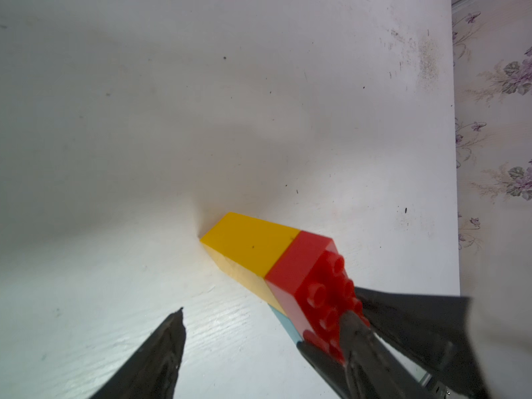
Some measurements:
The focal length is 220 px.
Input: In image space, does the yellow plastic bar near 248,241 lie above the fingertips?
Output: yes
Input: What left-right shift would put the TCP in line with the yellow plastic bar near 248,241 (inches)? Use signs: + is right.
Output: -0.4
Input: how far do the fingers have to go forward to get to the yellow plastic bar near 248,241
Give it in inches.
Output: 2.0
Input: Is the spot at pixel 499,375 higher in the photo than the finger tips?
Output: no
